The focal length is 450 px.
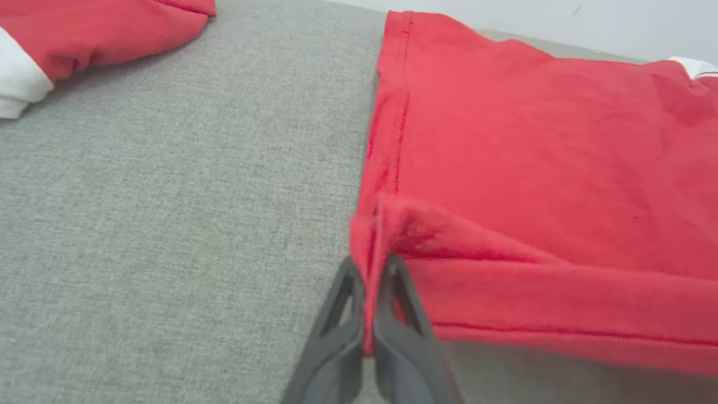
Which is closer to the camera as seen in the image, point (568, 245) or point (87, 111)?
point (568, 245)

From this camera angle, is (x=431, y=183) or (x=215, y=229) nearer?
(x=215, y=229)

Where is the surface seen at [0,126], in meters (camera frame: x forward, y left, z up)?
(0.218, 0.173, 0.037)

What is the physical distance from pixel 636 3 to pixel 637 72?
365 mm

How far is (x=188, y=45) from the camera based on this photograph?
300 millimetres

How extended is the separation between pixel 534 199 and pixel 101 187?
0.649 ft

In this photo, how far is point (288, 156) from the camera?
0.222 metres

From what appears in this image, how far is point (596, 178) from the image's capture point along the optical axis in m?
0.236

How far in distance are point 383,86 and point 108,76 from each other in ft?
0.505

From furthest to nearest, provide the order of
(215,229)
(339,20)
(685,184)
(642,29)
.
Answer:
(642,29)
(339,20)
(685,184)
(215,229)

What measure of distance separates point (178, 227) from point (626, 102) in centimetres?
27.5

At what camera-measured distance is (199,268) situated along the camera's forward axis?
17.2cm

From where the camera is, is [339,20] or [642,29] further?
[642,29]

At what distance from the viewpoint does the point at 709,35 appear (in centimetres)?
60.9

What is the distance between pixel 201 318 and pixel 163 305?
0.049 ft

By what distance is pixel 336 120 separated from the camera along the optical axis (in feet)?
0.816

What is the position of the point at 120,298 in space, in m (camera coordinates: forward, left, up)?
(0.160, 0.087, -0.035)

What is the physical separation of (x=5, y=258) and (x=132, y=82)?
125mm

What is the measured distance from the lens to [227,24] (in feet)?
1.100

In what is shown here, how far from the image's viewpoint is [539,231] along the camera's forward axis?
0.660 ft

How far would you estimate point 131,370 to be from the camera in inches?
5.63

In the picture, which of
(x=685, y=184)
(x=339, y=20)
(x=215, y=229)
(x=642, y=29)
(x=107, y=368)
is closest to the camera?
(x=107, y=368)

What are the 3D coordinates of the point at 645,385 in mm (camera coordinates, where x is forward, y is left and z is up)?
(159, -108, -69)
